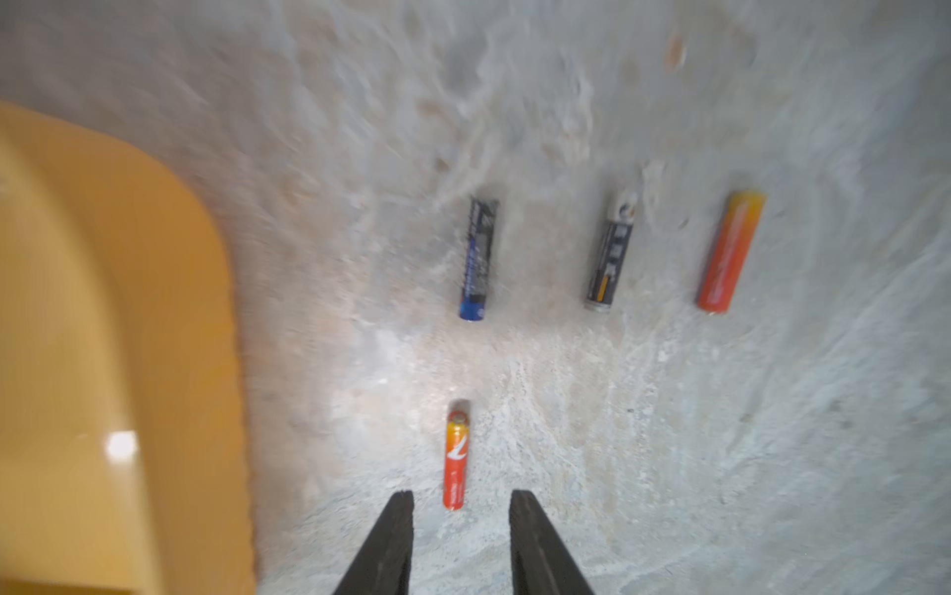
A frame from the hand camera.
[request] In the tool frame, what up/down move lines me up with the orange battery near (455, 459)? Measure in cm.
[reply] down 3 centimeters
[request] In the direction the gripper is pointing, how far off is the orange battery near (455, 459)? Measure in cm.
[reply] around 5 centimeters
